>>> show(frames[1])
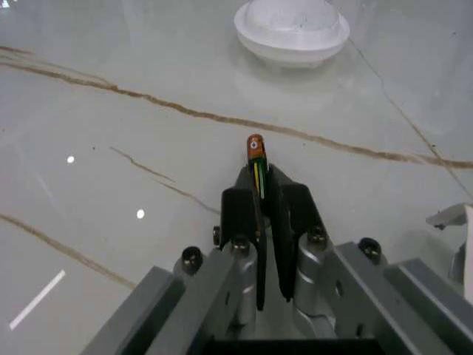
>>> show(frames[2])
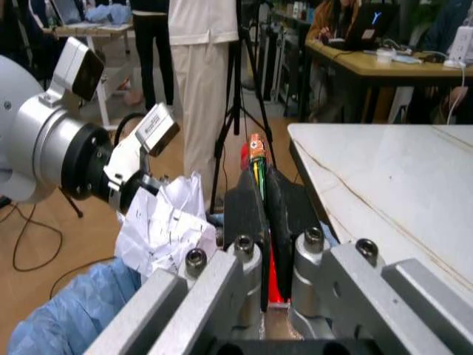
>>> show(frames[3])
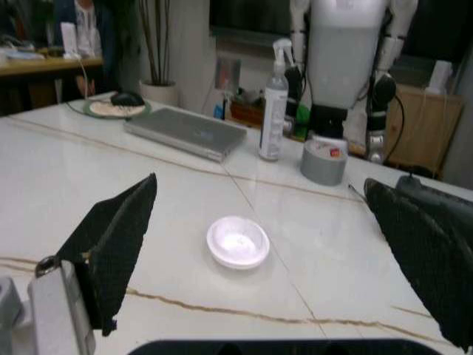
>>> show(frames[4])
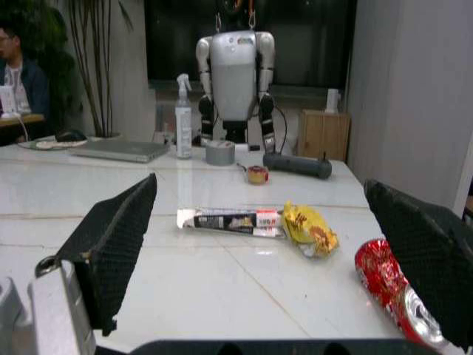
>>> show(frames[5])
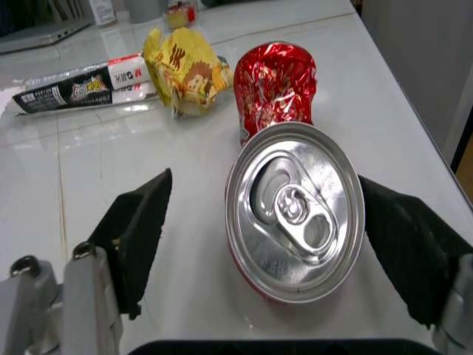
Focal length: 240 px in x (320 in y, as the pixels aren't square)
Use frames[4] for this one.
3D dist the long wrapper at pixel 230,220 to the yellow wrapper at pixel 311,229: 14.5 cm
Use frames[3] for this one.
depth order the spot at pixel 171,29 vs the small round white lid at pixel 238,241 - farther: the spot at pixel 171,29
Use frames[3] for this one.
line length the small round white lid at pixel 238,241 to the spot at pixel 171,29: 263.7 cm
